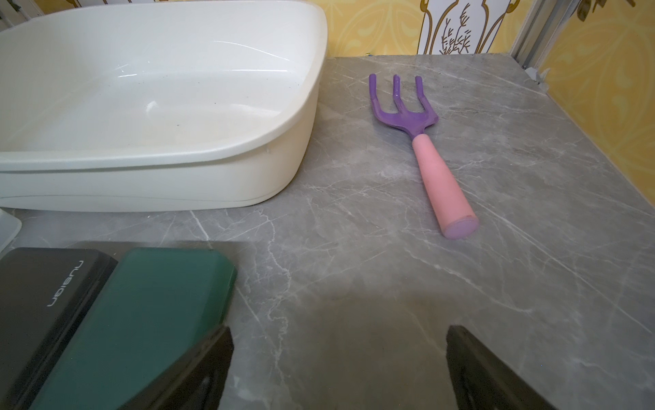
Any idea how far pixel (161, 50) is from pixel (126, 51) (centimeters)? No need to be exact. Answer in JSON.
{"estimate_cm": 5}
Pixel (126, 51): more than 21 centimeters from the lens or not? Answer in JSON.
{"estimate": true}
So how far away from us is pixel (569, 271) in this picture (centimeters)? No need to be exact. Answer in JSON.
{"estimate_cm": 17}
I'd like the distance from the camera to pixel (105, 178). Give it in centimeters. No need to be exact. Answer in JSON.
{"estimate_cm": 16}
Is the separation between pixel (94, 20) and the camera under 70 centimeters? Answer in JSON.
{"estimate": true}
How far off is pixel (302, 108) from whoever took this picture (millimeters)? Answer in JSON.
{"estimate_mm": 158}
